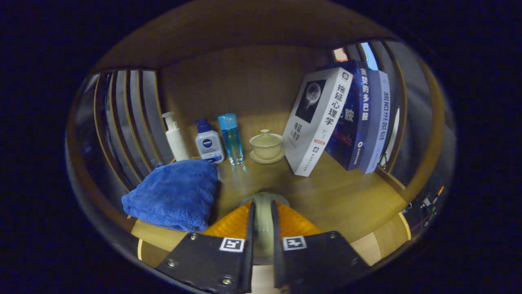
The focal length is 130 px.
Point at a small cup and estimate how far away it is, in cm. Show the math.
Location: (265, 142)
Opposite edges: (252, 137), (280, 152)
Apparent size = sqrt((280 - 252)^2 + (152 - 137)^2) = 32 px
Physical size: about 7.7 cm
Depth = focal length * physical size / apparent size = 130 * 7.7 / 32 = 31.3 cm
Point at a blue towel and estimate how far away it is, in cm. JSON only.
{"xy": [169, 201], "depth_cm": 14.0}
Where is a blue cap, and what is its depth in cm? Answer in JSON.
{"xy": [227, 119], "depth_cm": 26.4}
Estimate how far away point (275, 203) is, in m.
0.131
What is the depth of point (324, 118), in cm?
20.0
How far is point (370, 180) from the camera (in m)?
0.209
